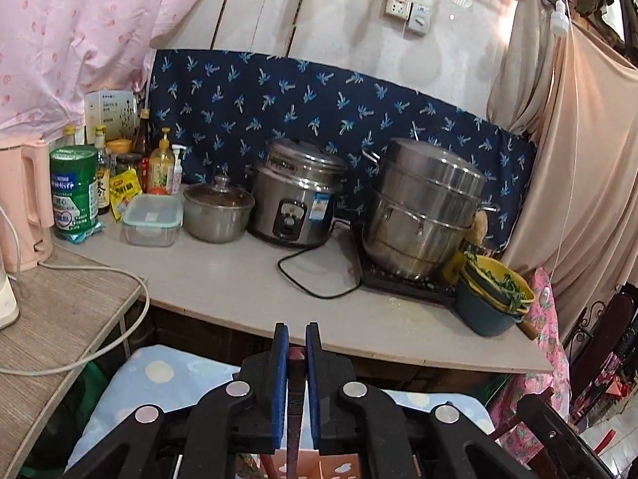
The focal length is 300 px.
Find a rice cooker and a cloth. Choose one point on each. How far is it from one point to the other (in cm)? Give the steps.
Rice cooker: pixel (296, 187), depth: about 71.6 cm
Cloth: pixel (170, 379), depth: about 40.4 cm
Offset across the image: about 40.8 cm
Depth offset = 71.6 - 40.4 = 31.2 cm
Straight-line distance = sqrt(offset across the image^2 + depth offset^2) = sqrt(40.8^2 + 31.2^2) = 51.4 cm
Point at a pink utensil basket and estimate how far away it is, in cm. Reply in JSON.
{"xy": [334, 469], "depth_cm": 24.4}
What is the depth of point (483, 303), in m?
0.616
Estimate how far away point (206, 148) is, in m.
1.002
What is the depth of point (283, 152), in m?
0.707
